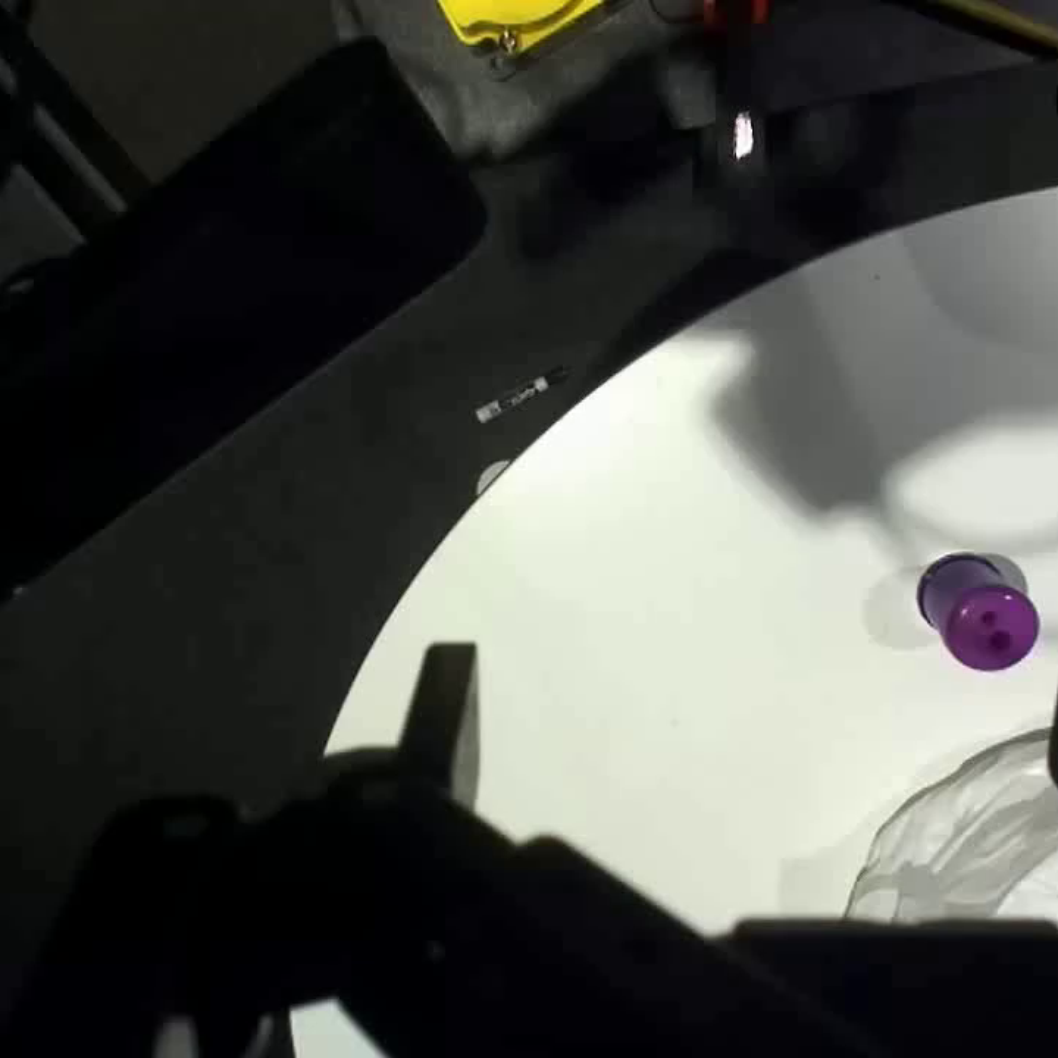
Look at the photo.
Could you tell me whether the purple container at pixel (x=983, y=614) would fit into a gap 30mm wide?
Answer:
nope
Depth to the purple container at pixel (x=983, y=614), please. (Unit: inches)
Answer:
Approximately 20.2in.
